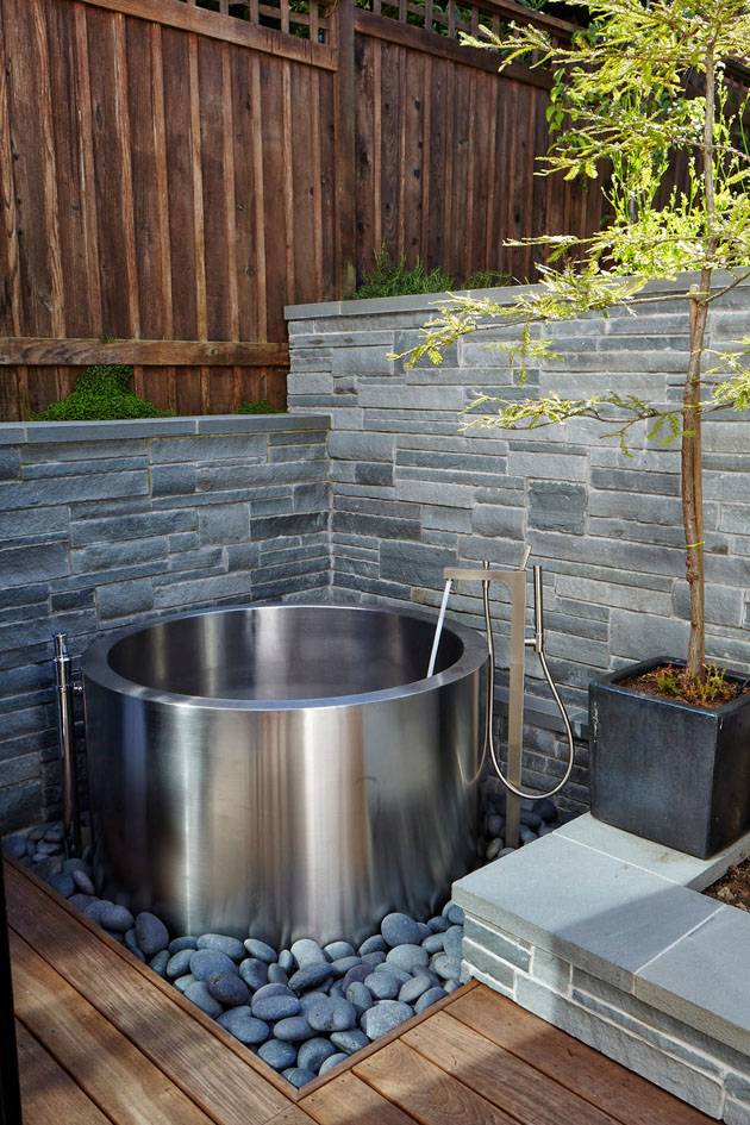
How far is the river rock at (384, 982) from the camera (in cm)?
210.4
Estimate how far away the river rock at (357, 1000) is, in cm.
207.2
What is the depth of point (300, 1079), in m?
1.854
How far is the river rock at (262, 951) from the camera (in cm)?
228.3
